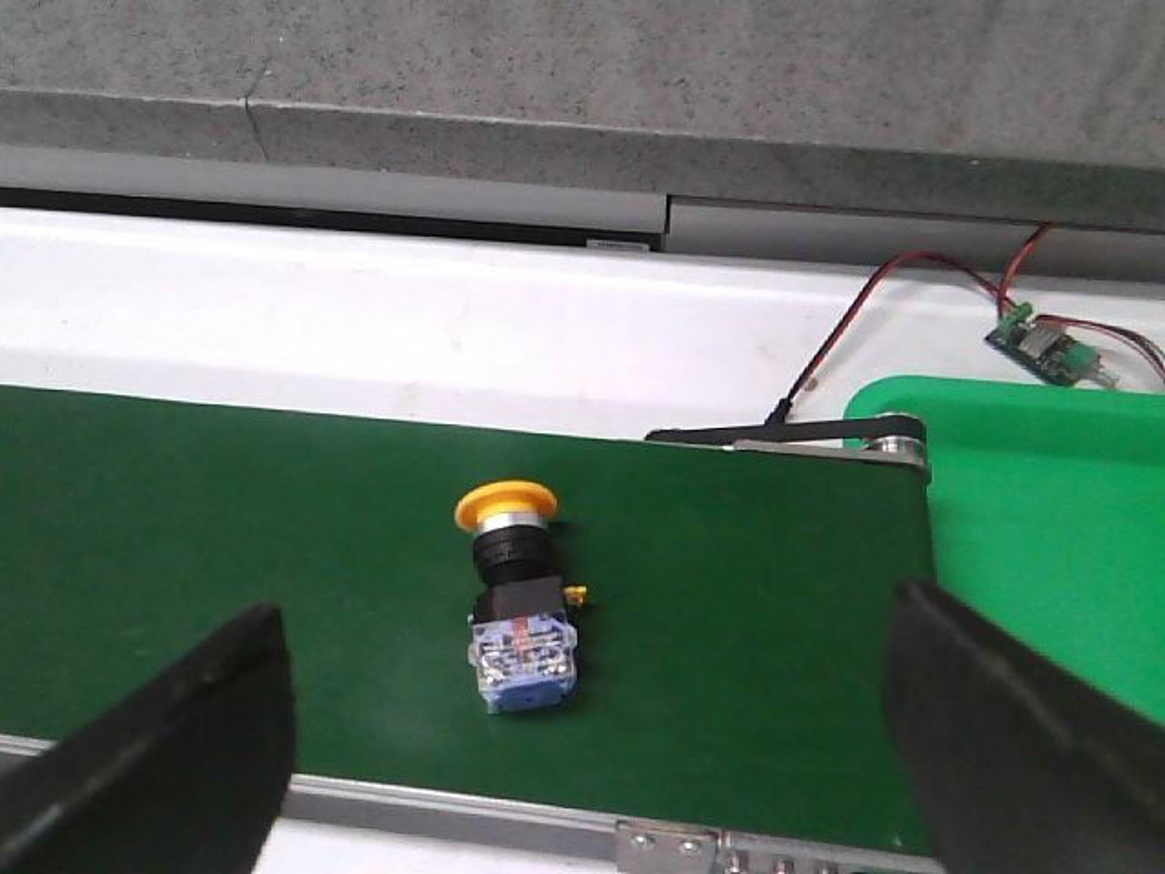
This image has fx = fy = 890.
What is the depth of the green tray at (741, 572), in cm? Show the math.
Physical span ≈ 14.2 cm
Opposite edges: (447, 789), (478, 430)
Span in the image = √((478 − 447)² + (789 − 430)²) = 360 px
Distance from the camera = focal length × physical span / span in the image = 890 × 14.2 / 360 = 35.1 cm
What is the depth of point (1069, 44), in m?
0.495
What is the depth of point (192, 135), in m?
0.496
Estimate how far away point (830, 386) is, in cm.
47.5
